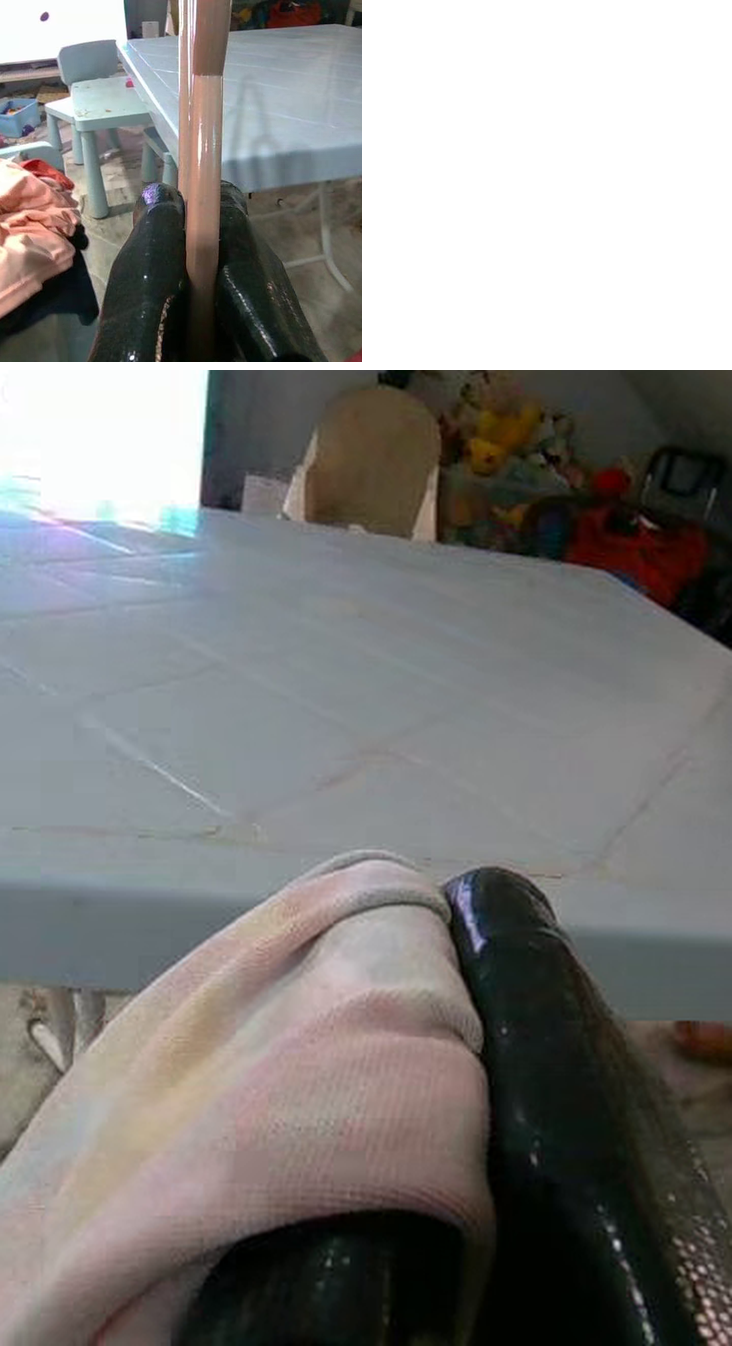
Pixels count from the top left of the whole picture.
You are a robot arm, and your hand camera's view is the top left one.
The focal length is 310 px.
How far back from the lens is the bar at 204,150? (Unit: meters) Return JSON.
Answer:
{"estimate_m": 0.067}
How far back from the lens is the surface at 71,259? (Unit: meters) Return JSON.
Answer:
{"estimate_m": 0.364}
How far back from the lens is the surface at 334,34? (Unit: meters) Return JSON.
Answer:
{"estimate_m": 0.909}
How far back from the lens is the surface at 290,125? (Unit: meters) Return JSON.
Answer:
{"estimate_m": 0.361}
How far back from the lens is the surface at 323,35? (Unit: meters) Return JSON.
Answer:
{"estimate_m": 0.900}
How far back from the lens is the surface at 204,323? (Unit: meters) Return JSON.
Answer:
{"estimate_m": 0.061}
